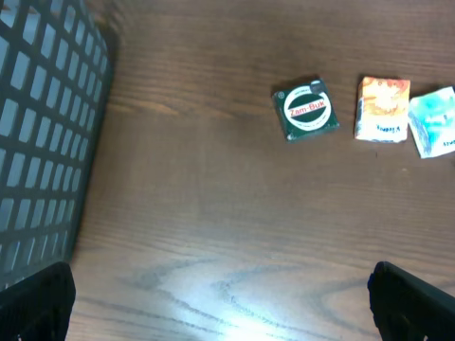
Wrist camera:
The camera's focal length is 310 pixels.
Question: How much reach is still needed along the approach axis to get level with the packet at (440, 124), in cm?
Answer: Around 26.9cm.

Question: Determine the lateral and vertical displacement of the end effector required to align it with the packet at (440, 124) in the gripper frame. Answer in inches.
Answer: 10.1in right / 1.3in down.

